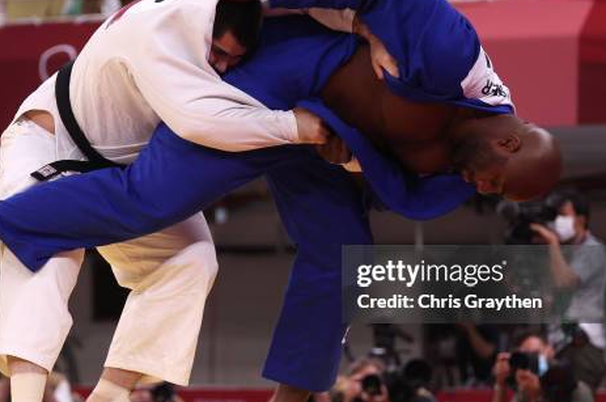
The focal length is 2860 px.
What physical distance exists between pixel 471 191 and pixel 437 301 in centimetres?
25

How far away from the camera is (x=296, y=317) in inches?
240

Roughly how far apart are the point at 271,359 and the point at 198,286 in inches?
11.9

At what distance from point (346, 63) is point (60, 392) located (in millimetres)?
7738

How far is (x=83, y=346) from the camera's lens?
20157mm

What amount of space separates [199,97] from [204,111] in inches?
1.7

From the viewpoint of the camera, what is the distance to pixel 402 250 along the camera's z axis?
6.14m

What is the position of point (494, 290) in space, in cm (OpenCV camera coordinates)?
(40, 18, 595)

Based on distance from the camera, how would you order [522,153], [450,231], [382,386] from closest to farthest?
[522,153] → [382,386] → [450,231]

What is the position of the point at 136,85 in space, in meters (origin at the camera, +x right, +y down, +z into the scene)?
(-0.34, -0.23, 5.78)

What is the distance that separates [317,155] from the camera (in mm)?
5985

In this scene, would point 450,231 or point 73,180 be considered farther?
point 450,231

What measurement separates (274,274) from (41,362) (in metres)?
14.4

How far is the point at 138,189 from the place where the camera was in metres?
5.59

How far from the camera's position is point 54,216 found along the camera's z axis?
5600 mm

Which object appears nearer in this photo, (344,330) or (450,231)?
(344,330)

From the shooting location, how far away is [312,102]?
18.8 ft

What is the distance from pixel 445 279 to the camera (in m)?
5.96

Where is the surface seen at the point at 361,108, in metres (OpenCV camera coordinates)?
(0.12, -0.19, 5.78)

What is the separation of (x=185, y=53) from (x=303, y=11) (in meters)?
0.34

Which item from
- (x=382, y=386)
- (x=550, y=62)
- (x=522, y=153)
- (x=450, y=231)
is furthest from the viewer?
(x=450, y=231)

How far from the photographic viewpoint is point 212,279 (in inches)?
238
